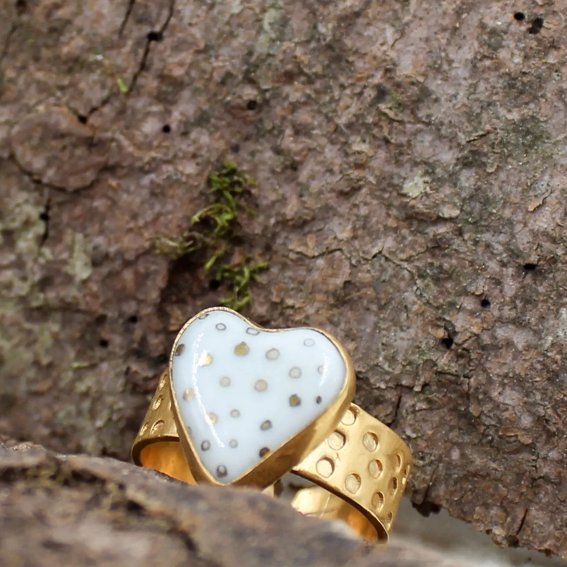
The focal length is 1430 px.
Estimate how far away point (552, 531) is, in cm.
12.2
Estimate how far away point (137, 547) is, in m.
0.086
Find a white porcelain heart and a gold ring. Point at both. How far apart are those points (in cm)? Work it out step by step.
White porcelain heart: at (249, 388), depth ≈ 11.4 cm
Gold ring: at (274, 420), depth ≈ 11.3 cm
Offset across the image ≈ 0.3 cm
Depth offset = 11.4 − 11.3 = 0.1 cm
Distance = √(offset across the image² + depth offset²) = √(0.3² + 0.1²) = 0.3 cm
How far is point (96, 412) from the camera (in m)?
0.131
